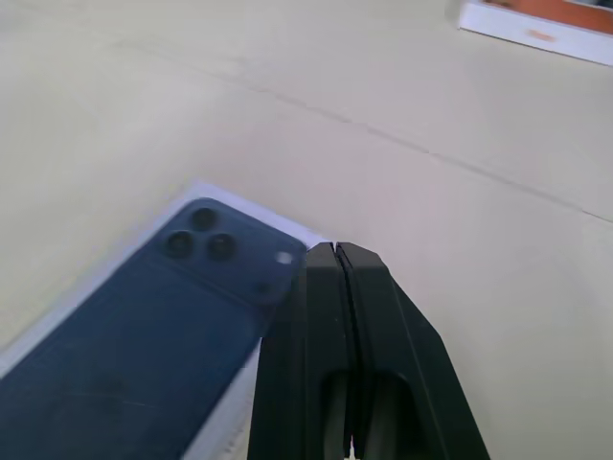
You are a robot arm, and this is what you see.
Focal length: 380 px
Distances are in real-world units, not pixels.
point (325, 297) to point (361, 444) dist: 1.0 in
point (550, 52) z-depth: 15.1 in
point (374, 419) range from camera: 2.4 in
point (374, 419)–point (550, 52) distance: 18.0 in
point (361, 444) z distance from camera: 2.6 in
